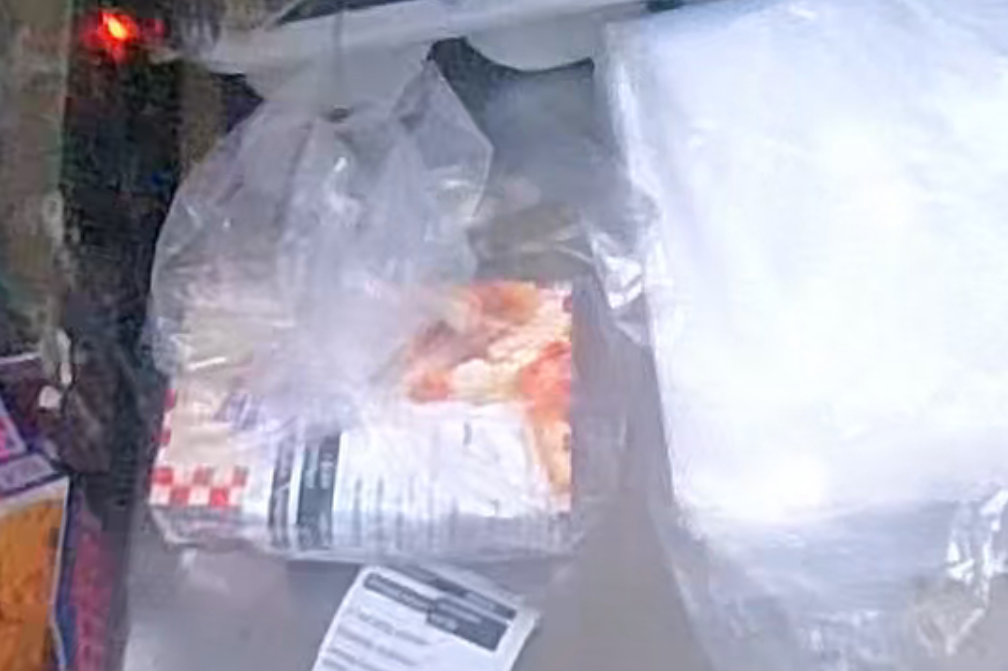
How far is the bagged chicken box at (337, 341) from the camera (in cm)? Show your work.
Opposite edges: (418, 59), (418, 562)
Physical size ≈ 21.1 cm
Size in pixels = 562 − 59 = 503 px
Focal length ≈ 1330 px
Distance from the camera = focal length × physical size / size in pixels = 1330 × 21.1 / 503 = 55.8 cm
